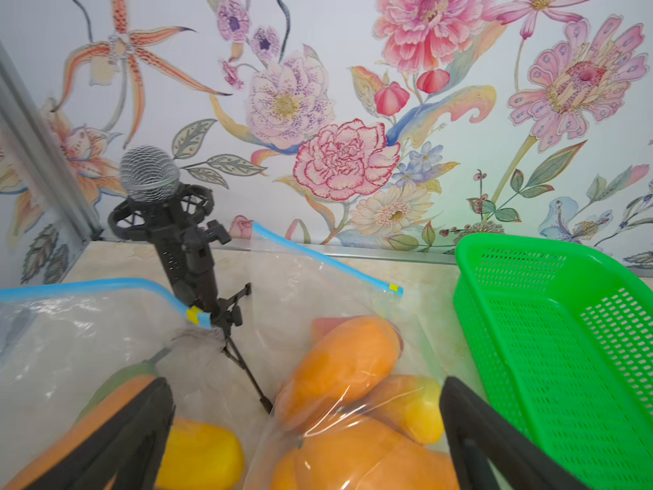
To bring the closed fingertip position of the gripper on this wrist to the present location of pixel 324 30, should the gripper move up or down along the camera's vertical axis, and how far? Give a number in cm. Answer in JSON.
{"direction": "up", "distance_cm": 27.6}

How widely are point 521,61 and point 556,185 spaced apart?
0.227 meters

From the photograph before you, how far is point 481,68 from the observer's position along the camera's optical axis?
348 mm

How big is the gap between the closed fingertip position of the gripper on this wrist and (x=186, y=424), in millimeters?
219

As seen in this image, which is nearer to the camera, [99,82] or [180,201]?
[180,201]

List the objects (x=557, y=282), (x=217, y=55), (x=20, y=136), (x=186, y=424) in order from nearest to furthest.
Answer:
(x=186, y=424) → (x=217, y=55) → (x=20, y=136) → (x=557, y=282)

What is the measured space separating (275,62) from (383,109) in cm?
14.9

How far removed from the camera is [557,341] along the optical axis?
445mm

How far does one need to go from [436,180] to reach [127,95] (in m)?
0.462

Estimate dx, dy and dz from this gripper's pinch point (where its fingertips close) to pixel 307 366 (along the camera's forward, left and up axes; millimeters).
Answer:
(178, 13, -64)

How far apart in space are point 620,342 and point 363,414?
42.5 cm

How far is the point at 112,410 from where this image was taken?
0.658 ft

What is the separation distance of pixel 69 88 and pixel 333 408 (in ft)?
1.573

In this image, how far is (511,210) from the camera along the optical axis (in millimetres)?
508

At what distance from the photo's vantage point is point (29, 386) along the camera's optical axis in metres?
0.293

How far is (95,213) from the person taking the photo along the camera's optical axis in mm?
466

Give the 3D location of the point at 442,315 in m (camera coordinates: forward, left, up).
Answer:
(0.447, -0.179, -0.103)

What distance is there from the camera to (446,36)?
0.321 metres

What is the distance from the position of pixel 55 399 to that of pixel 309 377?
292 millimetres

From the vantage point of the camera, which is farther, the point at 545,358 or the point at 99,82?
the point at 545,358

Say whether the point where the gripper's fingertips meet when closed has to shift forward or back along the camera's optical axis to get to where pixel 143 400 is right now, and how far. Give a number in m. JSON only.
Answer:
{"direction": "back", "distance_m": 0.017}

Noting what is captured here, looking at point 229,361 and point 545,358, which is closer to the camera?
point 229,361

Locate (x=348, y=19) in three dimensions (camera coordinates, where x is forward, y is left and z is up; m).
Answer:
(0.302, -0.024, 0.234)

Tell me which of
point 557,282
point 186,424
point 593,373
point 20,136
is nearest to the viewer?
point 186,424

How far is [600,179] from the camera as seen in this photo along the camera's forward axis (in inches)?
18.76

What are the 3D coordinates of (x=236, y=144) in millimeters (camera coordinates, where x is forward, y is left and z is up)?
(392, 133, 138)

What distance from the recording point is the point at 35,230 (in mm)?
385
